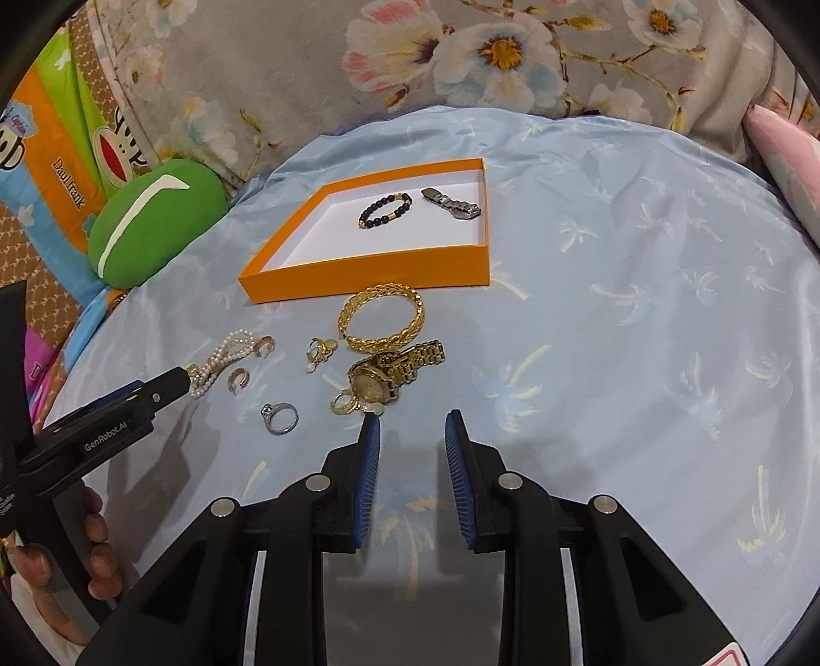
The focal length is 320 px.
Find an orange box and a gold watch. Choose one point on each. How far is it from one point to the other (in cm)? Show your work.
Orange box: at (317, 239), depth ≈ 32.0 cm
Gold watch: at (377, 378), depth ≈ 15.3 cm
Offset across the image ≈ 15.6 cm
Depth offset = 32.0 - 15.3 = 16.7 cm
Straight-line distance = √(offset across the image² + depth offset²) = √(15.6² + 16.7²) = 22.9 cm
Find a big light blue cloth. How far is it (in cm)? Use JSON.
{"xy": [636, 354], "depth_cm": 14.1}
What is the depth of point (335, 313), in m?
0.224
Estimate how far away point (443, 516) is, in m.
0.116
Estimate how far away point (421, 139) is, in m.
0.403
